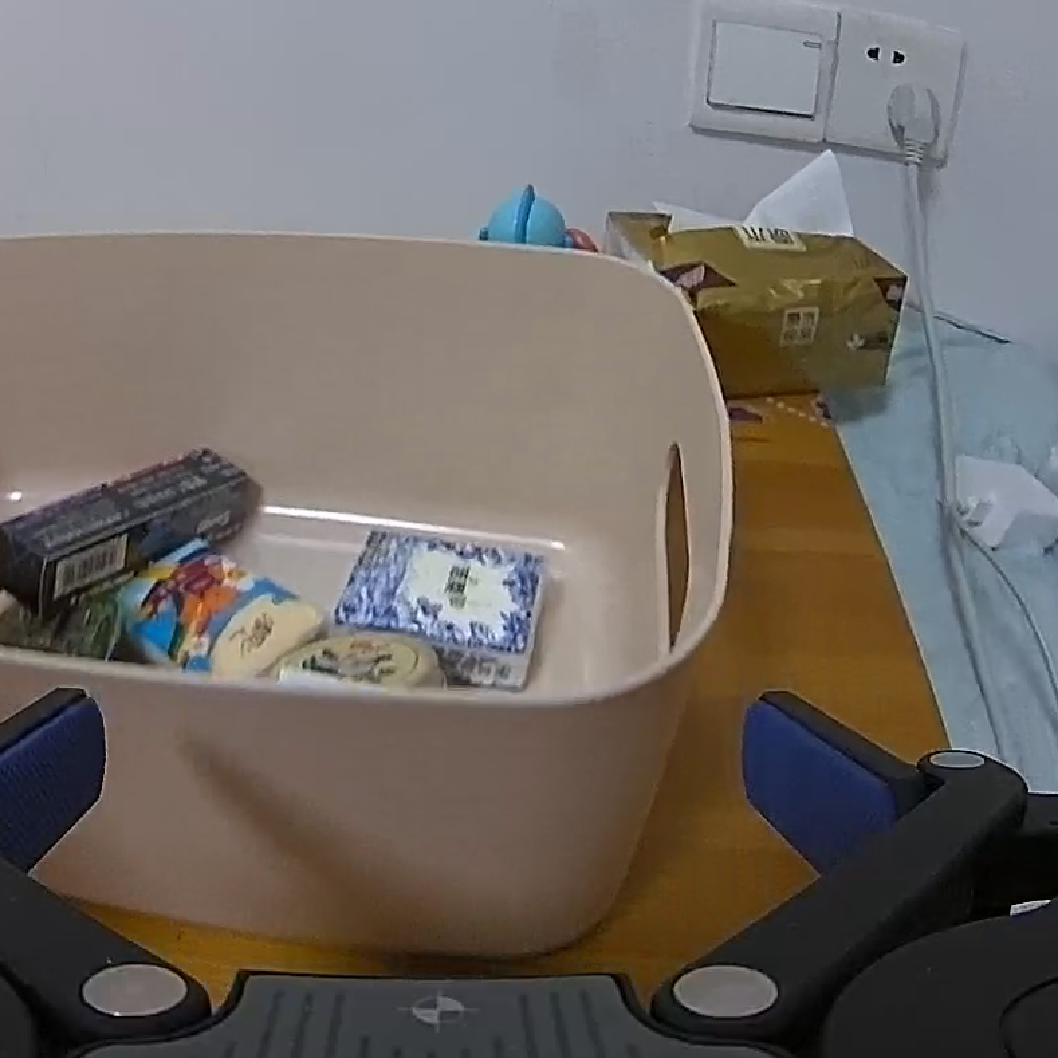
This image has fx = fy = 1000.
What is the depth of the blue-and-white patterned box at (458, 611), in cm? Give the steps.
Physical size ≈ 6.6 cm
Endpoints: (339, 594), (538, 623)
Apparent size = √((538 − 339)² + (623 − 594)²) = 201 px
Depth = focal length × physical size ÷ apparent size = 1000 × 6.6 ÷ 201 = 32.8 cm
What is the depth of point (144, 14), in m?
0.570
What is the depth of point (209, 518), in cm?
36.7
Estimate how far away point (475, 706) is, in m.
0.164
